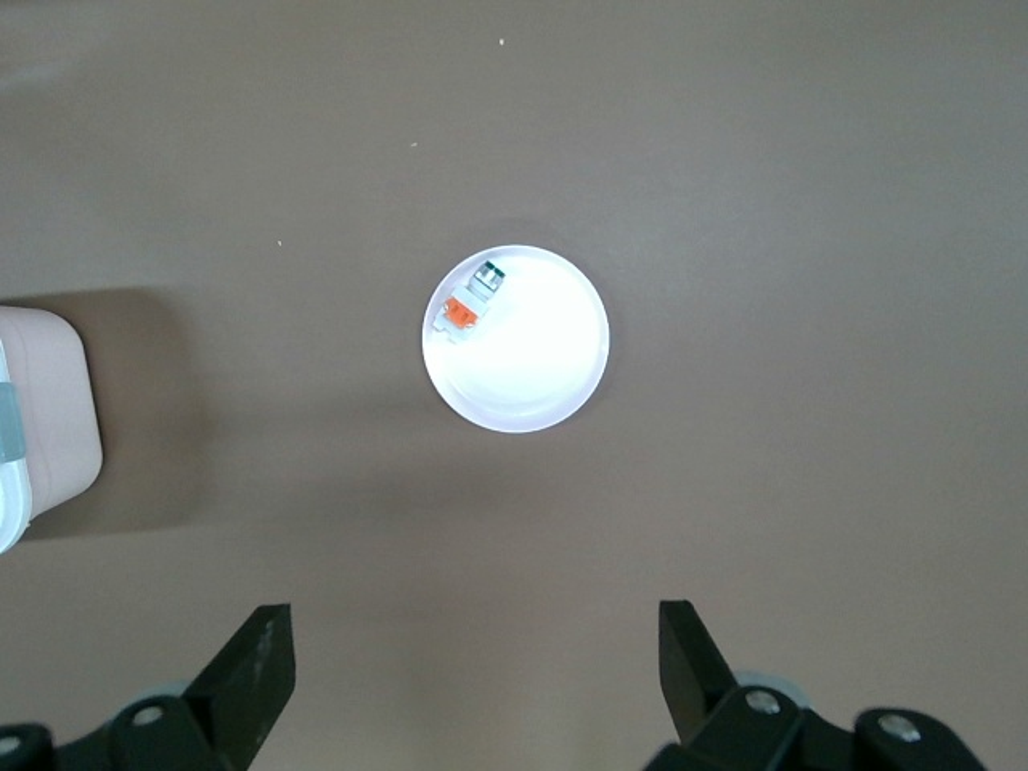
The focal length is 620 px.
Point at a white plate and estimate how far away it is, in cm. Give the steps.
Position in the image: (530, 365)
Edges: (515, 246), (515, 431)
Size in the image = 431 - 246 = 185 px
True size ≈ 18.2 cm
Distance = focal length * true size / size in the image = 620 * 18.2 / 185 = 61.0 cm
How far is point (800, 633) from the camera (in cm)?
65.5
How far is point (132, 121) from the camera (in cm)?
61.1
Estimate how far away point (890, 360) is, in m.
0.62
